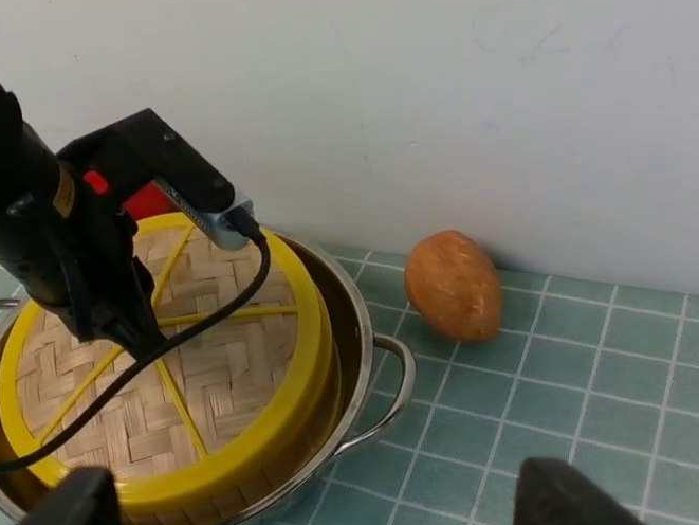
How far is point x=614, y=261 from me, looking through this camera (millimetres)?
708 millimetres
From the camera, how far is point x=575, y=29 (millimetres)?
585 millimetres
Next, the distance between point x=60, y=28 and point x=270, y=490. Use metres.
0.390 metres
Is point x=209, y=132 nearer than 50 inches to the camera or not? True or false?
true
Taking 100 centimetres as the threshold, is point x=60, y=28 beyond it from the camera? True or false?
false
